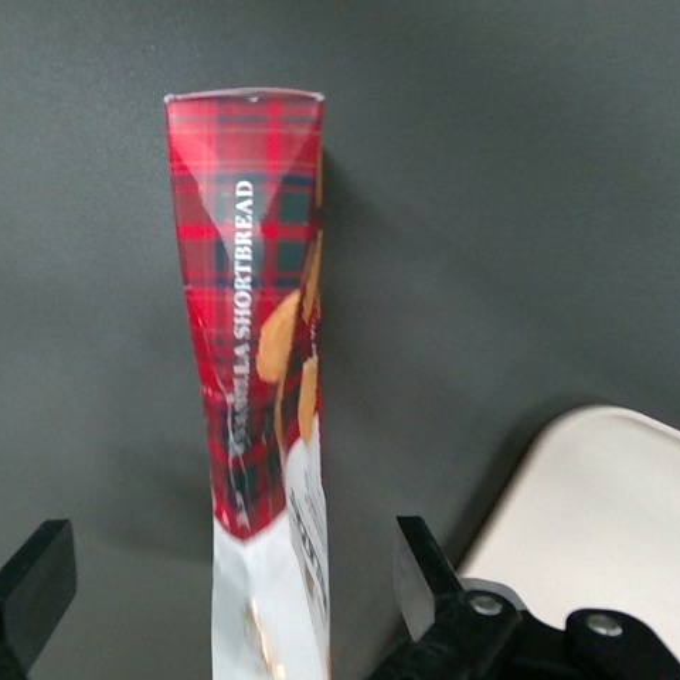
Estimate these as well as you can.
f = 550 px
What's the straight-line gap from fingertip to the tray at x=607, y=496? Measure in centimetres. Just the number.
20.5
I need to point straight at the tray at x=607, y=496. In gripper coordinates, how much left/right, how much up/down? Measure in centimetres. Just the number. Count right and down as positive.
17.7, 3.7
